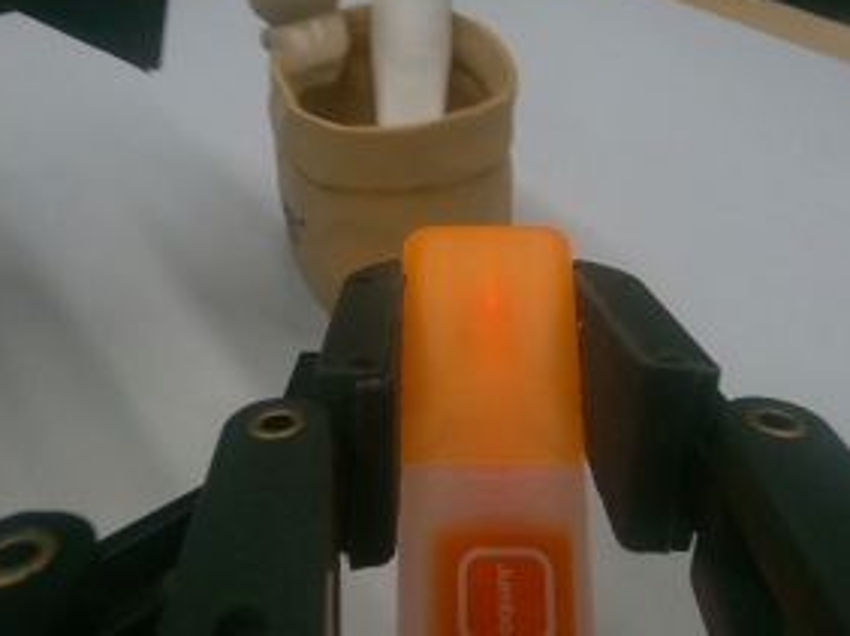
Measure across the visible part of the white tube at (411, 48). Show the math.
Real size ≈ 2.3 cm
Opposite edges: (372, 48), (450, 48)
Size in pixels = 450 - 372 = 78 px
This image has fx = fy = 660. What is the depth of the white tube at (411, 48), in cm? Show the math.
Distance = focal length * real size / size in pixels = 660 * 2.3 / 78 = 19.5 cm
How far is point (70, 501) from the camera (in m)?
0.170
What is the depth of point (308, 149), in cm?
16.7
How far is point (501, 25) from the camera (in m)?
0.381
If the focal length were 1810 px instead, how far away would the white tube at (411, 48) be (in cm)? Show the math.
Distance = focal length * real size / size in pixels = 1810 * 2.3 / 78 = 53.4 cm
